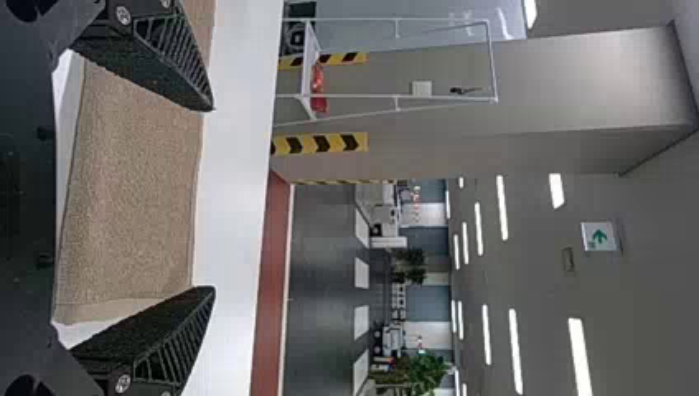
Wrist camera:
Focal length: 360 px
The camera's distance to the surface at (668, 109) is greater than its distance to the surface at (76, 334) by 1.7 m.
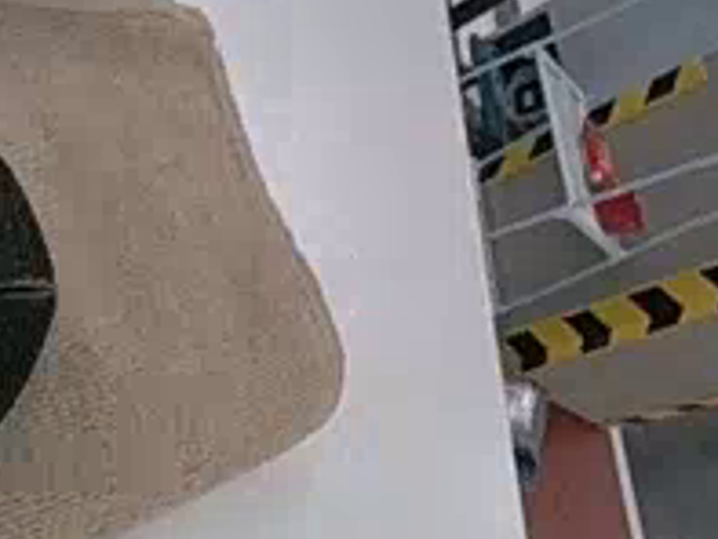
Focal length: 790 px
The camera's distance to the surface at (504, 122) is greater than its distance to the surface at (453, 100) by 2.0 m.
